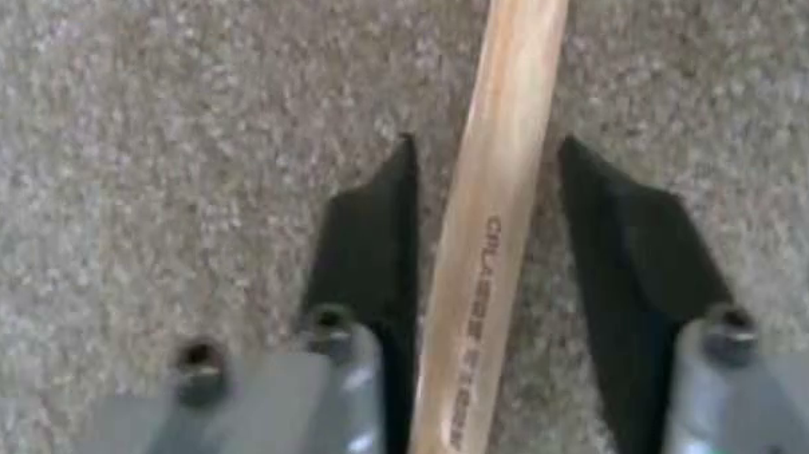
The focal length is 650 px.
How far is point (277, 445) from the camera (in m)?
0.068
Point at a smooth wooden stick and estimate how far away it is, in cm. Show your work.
Position in the image: (512, 75)
Edges: (457, 156), (538, 172)
Size in the image = √((538 - 457)² + (172 - 156)²) = 83 px
True size ≈ 1.8 cm
Distance = focal length · true size / size in the image = 650 · 1.8 / 83 = 14.1 cm
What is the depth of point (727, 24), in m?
0.135
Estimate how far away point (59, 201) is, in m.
0.178
